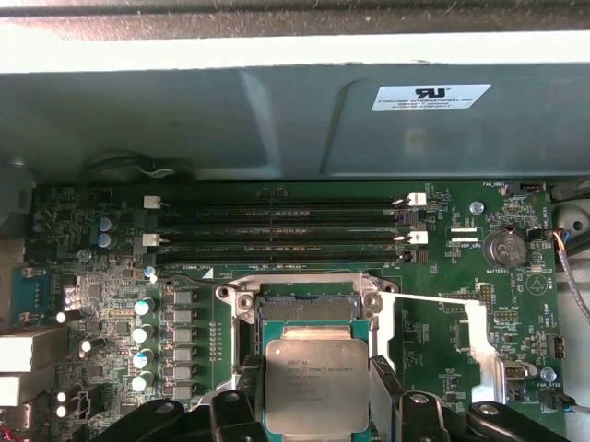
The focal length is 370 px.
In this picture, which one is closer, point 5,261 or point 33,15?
point 33,15

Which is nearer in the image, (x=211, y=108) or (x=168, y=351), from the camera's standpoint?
(x=211, y=108)

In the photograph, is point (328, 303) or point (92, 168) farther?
point (328, 303)

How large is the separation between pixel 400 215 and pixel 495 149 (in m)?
0.061

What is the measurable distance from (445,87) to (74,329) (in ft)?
0.727

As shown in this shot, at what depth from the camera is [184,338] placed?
19.9cm

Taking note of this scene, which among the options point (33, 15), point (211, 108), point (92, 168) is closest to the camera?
point (33, 15)

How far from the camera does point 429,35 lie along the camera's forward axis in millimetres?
63

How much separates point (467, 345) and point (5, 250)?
0.252 meters

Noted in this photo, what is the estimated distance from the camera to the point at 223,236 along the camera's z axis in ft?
0.685

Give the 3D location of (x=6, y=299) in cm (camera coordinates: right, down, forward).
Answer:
(-15.5, 4.0, 19.4)

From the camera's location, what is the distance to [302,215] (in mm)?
209

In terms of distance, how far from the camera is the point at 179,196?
8.34 inches

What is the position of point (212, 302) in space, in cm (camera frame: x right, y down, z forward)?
(-4.7, 4.4, 20.7)

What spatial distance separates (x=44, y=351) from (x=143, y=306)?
53 millimetres

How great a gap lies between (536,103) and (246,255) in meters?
0.151

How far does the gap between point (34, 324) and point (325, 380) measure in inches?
6.61

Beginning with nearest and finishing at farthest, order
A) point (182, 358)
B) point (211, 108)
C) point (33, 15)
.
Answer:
point (33, 15), point (211, 108), point (182, 358)

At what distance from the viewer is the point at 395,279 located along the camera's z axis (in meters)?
0.207

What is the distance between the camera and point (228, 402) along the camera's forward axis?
104 millimetres

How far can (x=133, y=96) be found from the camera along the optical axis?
0.108 metres

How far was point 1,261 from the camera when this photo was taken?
0.185 m

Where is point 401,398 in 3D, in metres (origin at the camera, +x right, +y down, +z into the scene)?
(0.033, 0.054, 0.112)
